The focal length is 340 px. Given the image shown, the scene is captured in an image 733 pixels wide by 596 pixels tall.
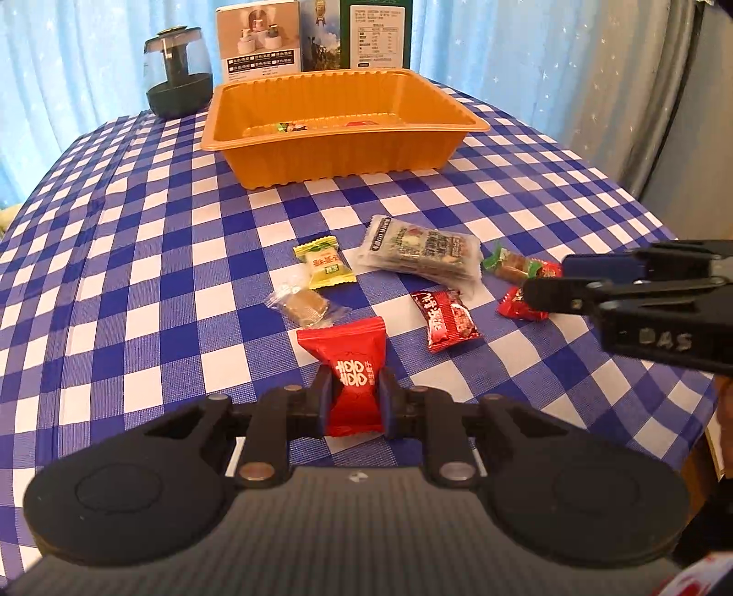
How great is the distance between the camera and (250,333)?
8.14 inches

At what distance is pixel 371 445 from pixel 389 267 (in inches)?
4.71

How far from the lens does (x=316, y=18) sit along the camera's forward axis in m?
0.434

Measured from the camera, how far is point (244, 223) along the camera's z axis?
0.280 meters

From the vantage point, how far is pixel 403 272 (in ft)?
0.775

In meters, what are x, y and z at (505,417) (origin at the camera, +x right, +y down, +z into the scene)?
(0.039, 0.033, 0.079)

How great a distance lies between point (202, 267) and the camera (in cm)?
24.4

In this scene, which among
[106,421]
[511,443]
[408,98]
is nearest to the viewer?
[511,443]

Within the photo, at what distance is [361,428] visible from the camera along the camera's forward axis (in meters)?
0.140

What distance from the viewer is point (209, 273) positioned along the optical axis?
240 millimetres

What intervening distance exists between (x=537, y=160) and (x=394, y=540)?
47.3 cm

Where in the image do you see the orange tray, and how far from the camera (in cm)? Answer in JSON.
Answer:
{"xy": [348, 149], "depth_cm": 29.6}

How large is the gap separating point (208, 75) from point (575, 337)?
0.658m

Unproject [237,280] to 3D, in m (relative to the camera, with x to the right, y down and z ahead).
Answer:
(-0.086, -0.007, 0.237)

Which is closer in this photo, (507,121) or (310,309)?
(310,309)

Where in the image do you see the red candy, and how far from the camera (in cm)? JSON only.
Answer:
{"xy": [351, 372], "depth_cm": 14.7}

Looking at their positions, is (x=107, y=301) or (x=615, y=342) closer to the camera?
(x=615, y=342)

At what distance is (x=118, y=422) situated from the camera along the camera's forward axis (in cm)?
15.7

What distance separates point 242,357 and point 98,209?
0.918 feet
